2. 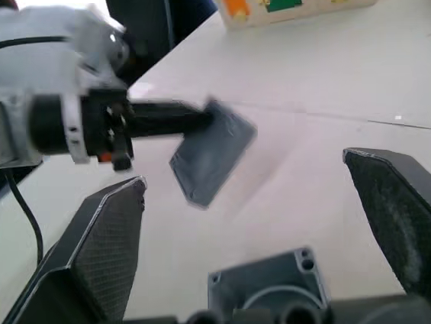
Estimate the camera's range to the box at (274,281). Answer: approximately 16.6 centimetres
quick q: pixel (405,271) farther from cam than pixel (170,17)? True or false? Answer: false
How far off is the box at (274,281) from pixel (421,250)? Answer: approximately 11.4 centimetres
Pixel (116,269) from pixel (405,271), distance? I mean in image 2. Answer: approximately 7.1 centimetres
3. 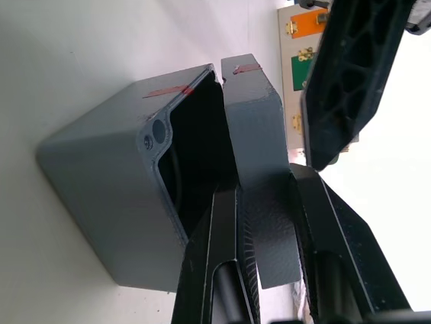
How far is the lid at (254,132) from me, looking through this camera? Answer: approximately 8.3 centimetres
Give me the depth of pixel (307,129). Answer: approximately 11.7 centimetres
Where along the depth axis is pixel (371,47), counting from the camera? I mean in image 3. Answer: approximately 10.5 centimetres
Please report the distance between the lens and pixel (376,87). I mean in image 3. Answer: approximately 10.7 centimetres
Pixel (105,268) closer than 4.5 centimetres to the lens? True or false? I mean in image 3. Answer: false
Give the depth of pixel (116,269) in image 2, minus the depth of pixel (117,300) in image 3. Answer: -4.0 centimetres
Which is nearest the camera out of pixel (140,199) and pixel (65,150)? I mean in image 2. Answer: pixel (140,199)
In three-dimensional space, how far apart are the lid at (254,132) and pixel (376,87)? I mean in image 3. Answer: approximately 5.7 centimetres
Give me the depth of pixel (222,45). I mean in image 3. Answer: approximately 25.9 centimetres
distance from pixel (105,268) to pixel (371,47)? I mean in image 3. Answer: approximately 12.6 centimetres
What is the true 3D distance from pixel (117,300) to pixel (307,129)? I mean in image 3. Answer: approximately 9.9 centimetres
